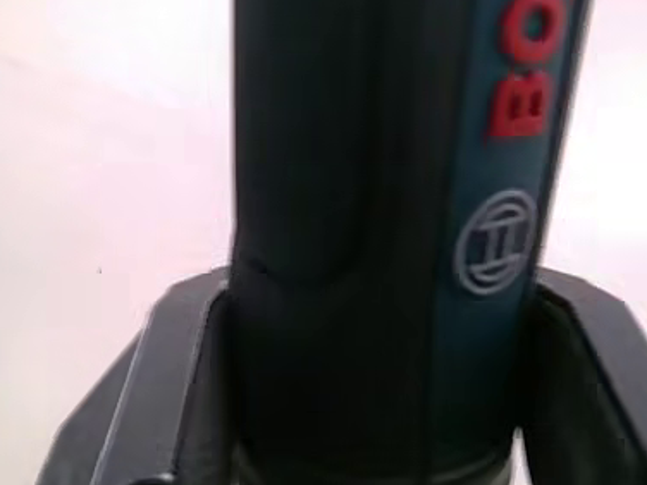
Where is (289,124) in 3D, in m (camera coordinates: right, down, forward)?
(-0.003, -0.011, 0.064)

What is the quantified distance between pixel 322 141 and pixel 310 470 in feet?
0.12

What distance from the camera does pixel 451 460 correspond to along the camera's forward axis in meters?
0.07

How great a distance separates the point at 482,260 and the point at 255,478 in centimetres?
4.0

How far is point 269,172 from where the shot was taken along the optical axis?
0.220 ft

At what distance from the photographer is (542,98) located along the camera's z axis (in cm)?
6.3

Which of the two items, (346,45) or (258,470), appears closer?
(346,45)

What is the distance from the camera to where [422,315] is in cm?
6.6

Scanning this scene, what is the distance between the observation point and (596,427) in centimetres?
6.4

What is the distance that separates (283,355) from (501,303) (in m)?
0.02

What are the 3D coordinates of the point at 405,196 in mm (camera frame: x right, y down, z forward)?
(8, -4, 62)

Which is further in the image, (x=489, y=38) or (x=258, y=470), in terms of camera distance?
(x=258, y=470)

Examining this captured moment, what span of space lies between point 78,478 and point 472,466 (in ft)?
0.14

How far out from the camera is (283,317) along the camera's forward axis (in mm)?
71

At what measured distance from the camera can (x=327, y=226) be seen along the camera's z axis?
0.07m

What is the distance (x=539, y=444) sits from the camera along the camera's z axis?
0.253 ft

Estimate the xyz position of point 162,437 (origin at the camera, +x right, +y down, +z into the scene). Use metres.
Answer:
(-0.015, 0.018, 0.061)

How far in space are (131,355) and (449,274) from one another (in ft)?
0.11

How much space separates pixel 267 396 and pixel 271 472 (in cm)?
1.1

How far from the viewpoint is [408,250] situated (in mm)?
64

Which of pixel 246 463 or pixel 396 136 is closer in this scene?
pixel 396 136
